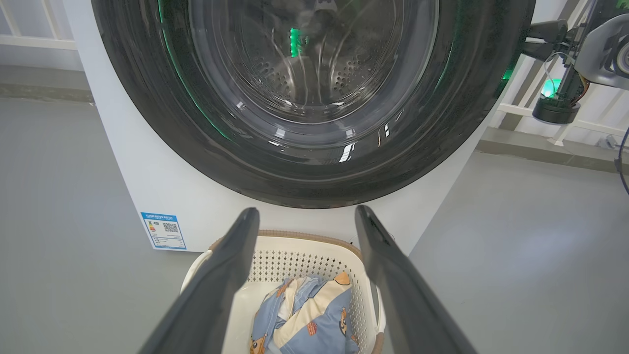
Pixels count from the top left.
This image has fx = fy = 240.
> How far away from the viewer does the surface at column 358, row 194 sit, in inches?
Looks like 15 in.
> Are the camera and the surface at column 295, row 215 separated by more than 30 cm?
Yes
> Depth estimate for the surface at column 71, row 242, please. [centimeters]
That's 52 cm.
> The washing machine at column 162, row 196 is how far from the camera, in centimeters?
43 cm, roughly.
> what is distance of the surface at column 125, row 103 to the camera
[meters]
That's 0.33 m.
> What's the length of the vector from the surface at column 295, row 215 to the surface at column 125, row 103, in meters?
Approximately 0.32 m.
